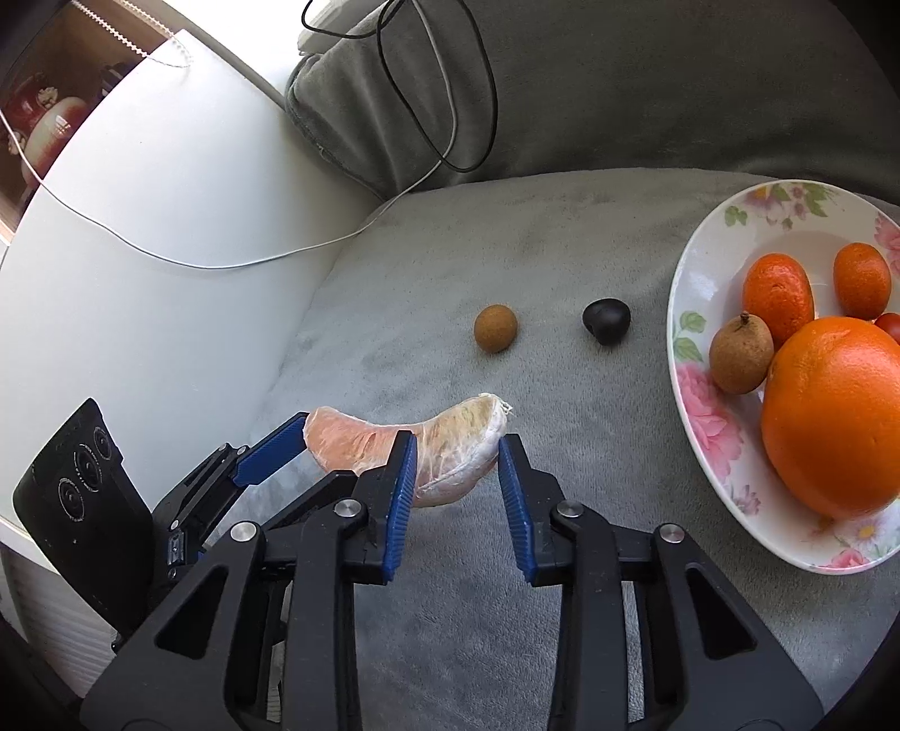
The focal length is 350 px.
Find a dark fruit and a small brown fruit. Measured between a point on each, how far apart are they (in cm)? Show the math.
Dark fruit: pixel (607, 318), depth ≈ 15.3 cm
Small brown fruit: pixel (495, 323), depth ≈ 19.3 cm
Difference in the image plane ≈ 5.0 cm
Depth difference = 19.3 − 15.3 = 4.0 cm
Distance = √(difference in the image plane² + depth difference²) = √(5.0² + 4.0²) = 6.4 cm
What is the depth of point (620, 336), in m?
0.154
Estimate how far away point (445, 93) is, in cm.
22.9
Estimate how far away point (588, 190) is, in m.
0.215
